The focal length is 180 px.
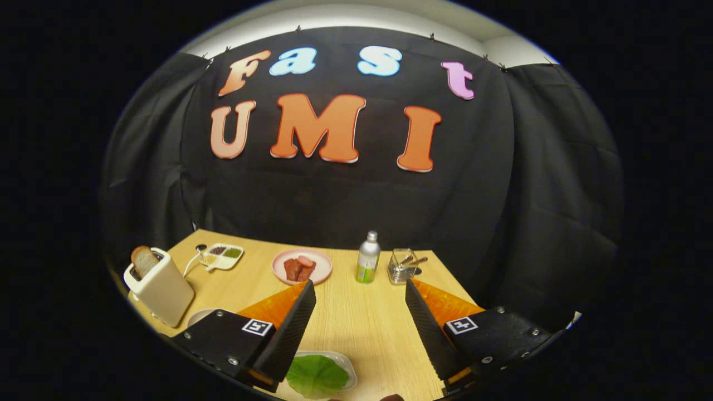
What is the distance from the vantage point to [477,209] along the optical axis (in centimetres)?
71.7

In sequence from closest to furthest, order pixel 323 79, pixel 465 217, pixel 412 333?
pixel 412 333 < pixel 323 79 < pixel 465 217

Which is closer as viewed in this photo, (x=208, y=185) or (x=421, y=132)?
(x=421, y=132)

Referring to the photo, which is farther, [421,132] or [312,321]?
[421,132]

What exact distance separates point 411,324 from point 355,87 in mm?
900

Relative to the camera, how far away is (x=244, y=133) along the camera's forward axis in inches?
24.58

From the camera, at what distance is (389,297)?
1.475 ft

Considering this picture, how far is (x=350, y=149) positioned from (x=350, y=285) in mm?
533

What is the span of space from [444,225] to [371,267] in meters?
0.445

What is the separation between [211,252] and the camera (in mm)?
492

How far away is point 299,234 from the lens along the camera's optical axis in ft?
2.563

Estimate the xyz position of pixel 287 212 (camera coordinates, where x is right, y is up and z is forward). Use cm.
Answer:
(-31.8, -2.3, 74.9)

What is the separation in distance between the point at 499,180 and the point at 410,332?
796 millimetres

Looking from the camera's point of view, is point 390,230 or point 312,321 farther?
point 390,230

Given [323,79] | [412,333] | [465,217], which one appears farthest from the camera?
[465,217]

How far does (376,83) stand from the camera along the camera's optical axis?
55.4cm

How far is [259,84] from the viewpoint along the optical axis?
0.545 metres

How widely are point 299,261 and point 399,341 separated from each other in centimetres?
39.8

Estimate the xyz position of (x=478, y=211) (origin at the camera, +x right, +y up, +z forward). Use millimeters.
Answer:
(540, -19, 720)

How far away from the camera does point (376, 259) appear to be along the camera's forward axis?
0.477m

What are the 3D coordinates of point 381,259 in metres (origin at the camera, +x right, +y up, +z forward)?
(0.075, -0.221, 0.649)

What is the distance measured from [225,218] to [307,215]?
513 mm

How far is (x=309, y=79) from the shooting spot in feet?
1.797
